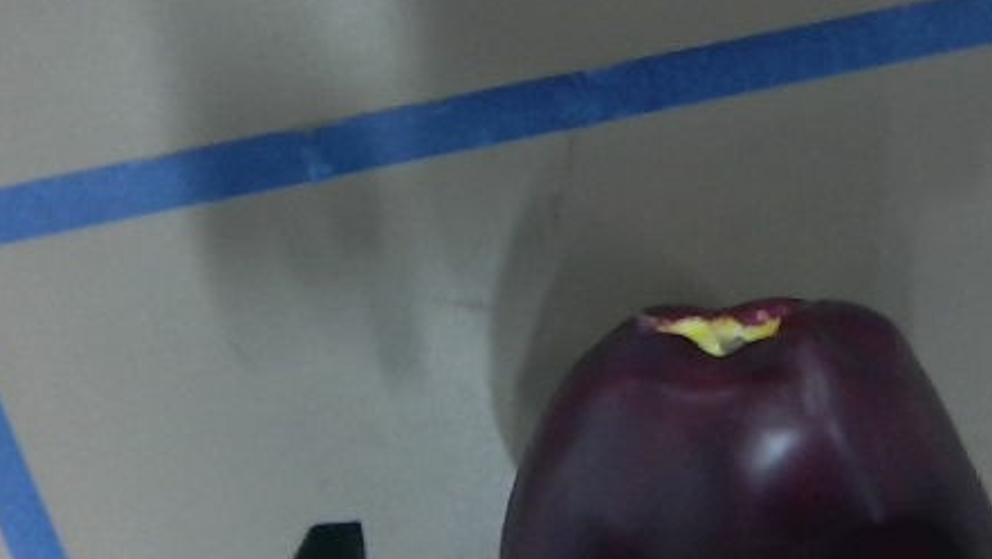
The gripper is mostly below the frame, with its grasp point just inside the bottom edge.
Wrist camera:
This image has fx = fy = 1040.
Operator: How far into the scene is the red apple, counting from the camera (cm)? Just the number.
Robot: 14.8
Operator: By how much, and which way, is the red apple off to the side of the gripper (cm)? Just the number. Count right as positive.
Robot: 1.0
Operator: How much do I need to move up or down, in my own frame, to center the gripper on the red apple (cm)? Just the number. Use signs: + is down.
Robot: -0.8
